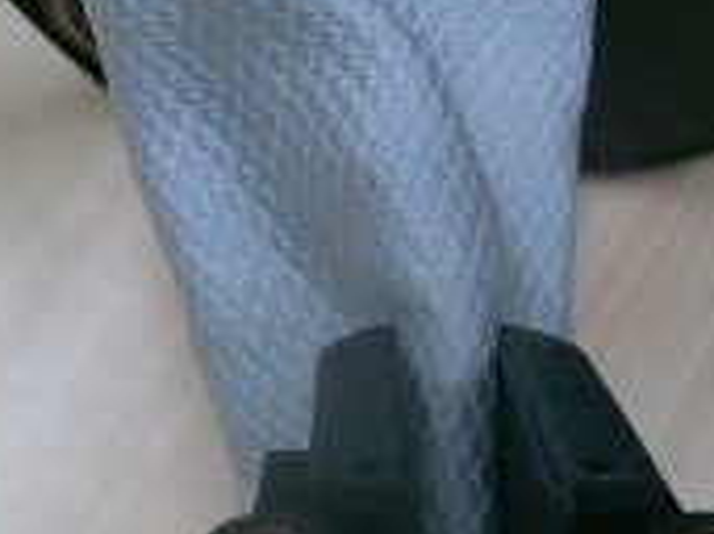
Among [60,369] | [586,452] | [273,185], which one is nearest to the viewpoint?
[586,452]

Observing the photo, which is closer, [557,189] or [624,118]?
[557,189]

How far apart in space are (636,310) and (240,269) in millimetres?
117

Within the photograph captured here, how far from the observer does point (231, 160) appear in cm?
10.0

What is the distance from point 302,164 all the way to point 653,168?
0.128m

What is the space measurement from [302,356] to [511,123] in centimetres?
3.6

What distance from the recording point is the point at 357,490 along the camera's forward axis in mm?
72

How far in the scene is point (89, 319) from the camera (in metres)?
0.173

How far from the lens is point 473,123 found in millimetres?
103

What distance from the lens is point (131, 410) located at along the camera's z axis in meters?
0.170

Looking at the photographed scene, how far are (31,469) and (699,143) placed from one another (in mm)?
147

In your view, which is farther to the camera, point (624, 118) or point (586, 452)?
point (624, 118)

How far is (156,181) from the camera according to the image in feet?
0.335

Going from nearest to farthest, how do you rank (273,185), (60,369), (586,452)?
1. (586,452)
2. (273,185)
3. (60,369)

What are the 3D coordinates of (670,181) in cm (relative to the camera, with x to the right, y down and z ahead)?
(7.0, -1.9, 20.4)

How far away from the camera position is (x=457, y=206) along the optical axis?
9.5 centimetres

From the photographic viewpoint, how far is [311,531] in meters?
0.069

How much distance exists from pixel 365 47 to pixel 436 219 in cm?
1.8

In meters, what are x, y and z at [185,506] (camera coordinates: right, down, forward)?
(-0.032, 0.045, 0.166)

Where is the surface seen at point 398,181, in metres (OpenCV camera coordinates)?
(0.004, -0.008, 0.092)

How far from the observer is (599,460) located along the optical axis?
0.241 ft

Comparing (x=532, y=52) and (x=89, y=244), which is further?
(x=89, y=244)
